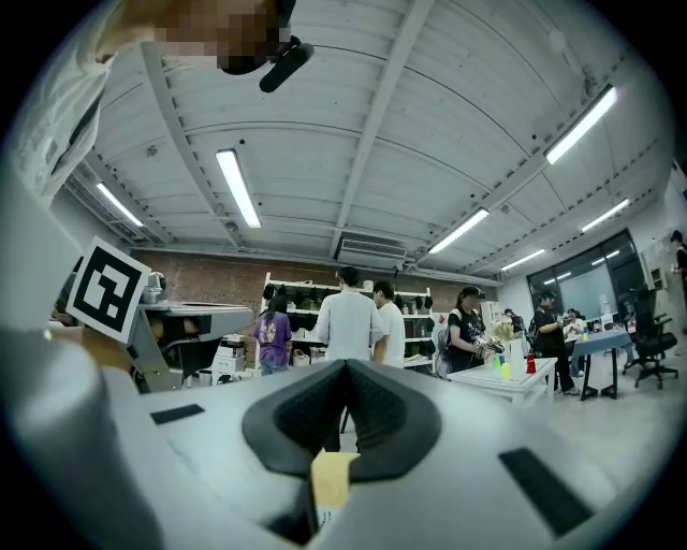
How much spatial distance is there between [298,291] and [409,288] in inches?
98.74

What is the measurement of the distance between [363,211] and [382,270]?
1.572 metres

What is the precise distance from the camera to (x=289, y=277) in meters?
3.225

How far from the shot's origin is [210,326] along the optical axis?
13.0 centimetres

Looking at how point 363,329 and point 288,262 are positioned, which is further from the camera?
point 288,262

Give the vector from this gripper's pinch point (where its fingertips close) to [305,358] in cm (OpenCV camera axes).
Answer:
(-62.8, 113.7, 216.3)

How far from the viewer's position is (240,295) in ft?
9.526

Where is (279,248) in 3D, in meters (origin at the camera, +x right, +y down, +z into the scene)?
(-1.571, -0.724, 3.552)

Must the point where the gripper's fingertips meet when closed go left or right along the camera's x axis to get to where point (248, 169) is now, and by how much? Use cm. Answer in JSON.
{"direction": "left", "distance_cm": 124.2}

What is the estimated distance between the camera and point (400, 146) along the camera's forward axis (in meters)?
1.397

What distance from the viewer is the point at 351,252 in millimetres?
3038

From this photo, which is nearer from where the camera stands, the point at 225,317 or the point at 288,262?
the point at 225,317

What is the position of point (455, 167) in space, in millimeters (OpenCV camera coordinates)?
(1321, -1377, 1510)

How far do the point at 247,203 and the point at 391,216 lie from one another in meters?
2.119

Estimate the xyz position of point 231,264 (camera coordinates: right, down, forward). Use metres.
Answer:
(-2.514, -0.327, 3.056)

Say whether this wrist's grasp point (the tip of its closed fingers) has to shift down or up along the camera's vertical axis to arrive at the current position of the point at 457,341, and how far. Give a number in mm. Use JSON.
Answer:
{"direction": "down", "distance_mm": 535}

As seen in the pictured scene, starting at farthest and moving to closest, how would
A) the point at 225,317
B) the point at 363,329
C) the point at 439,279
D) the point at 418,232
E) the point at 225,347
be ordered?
1. the point at 439,279
2. the point at 418,232
3. the point at 225,347
4. the point at 363,329
5. the point at 225,317

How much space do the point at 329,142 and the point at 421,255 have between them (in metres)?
2.803

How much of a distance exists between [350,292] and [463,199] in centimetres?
223.9

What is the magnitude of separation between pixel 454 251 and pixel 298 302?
359.1cm

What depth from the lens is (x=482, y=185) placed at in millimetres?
1643

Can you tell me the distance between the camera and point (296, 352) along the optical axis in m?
2.315

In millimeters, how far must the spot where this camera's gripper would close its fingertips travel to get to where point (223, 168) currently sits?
2018

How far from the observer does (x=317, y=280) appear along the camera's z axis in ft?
10.891

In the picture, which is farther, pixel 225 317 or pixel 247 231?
pixel 247 231

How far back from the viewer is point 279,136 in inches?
51.00

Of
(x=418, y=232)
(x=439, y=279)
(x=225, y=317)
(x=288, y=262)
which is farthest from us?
(x=439, y=279)
